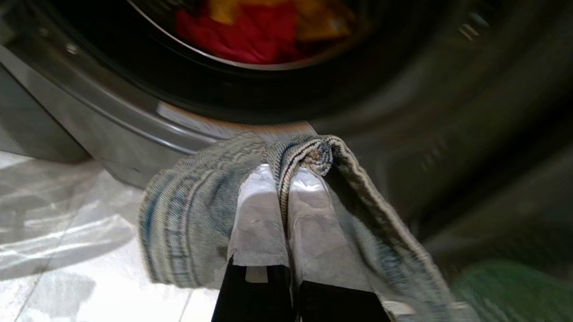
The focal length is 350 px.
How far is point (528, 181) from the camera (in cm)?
37.4
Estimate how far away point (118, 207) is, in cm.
81.1
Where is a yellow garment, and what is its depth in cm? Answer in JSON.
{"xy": [325, 16], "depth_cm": 56.7}
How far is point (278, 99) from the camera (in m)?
0.465
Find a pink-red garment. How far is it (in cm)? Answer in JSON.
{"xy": [256, 40], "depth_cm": 51.3}
